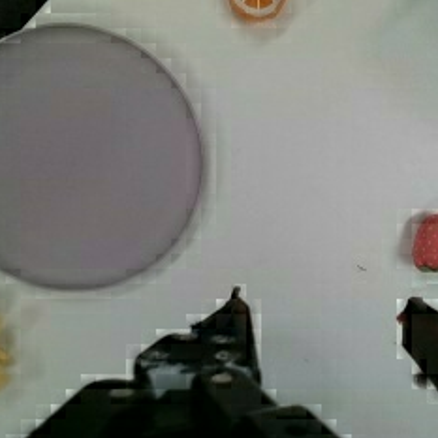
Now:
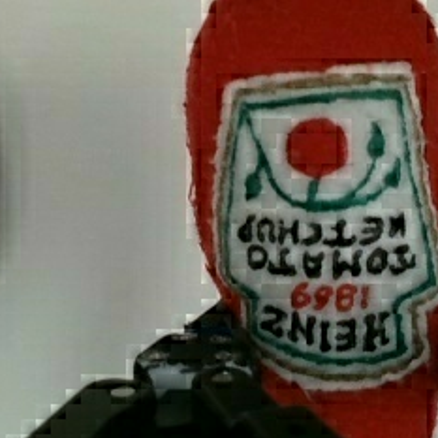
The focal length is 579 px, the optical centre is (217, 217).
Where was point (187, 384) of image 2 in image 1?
on the gripper
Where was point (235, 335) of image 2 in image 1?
on the gripper
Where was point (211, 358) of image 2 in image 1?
on the gripper
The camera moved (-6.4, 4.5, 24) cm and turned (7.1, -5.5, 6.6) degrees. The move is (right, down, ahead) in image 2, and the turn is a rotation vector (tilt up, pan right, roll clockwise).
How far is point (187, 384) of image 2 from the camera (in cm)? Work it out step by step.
In image 1: it moves with the camera, so can't triangulate
Depth ≈ 11.4 cm
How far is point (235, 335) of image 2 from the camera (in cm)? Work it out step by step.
In image 1: it moves with the camera, so can't triangulate
Depth ≈ 13.6 cm
